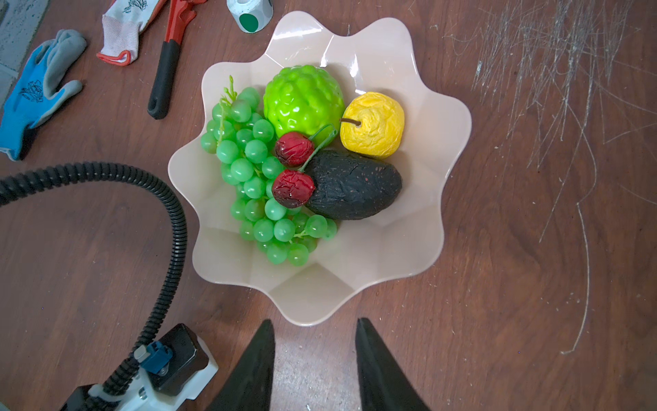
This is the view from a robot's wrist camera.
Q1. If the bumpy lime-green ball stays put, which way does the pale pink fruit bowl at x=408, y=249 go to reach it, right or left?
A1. Left.

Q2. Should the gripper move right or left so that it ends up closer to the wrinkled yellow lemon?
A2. Right.

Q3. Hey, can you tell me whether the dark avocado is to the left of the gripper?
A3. No.

